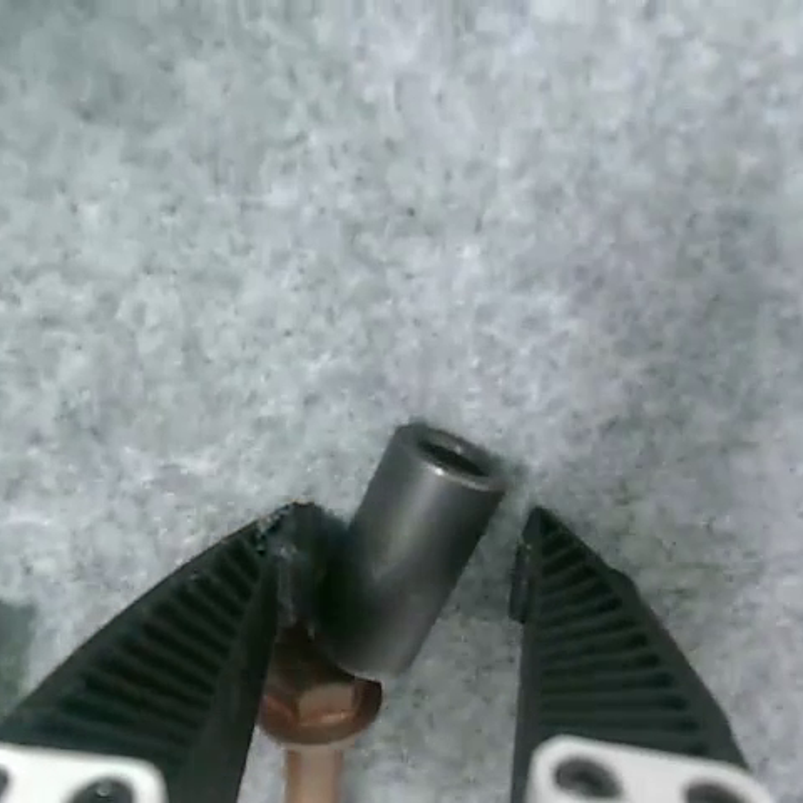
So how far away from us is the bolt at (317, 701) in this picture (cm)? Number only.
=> 11.1
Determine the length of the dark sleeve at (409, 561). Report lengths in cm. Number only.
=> 3.8
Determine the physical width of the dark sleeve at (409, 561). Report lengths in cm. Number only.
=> 1.7
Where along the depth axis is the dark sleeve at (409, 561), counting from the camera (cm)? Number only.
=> 10.5
